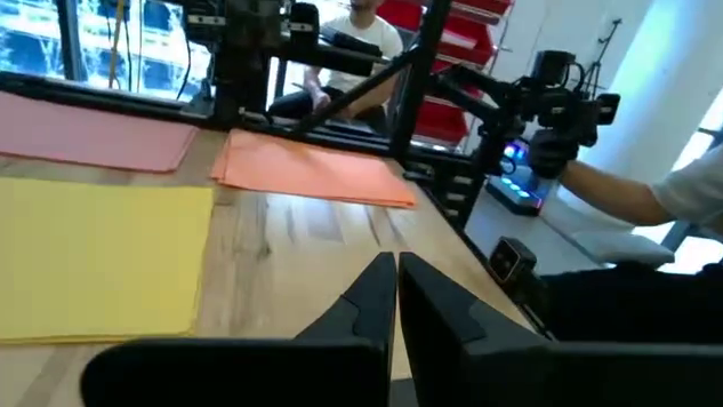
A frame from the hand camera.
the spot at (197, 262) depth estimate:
37.6cm.
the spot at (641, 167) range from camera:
284.7cm.
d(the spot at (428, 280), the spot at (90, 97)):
80.4cm.
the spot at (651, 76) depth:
280.7cm.
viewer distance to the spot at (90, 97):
67.1cm.
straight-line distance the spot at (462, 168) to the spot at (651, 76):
292.1cm.
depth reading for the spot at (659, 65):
276.3cm.
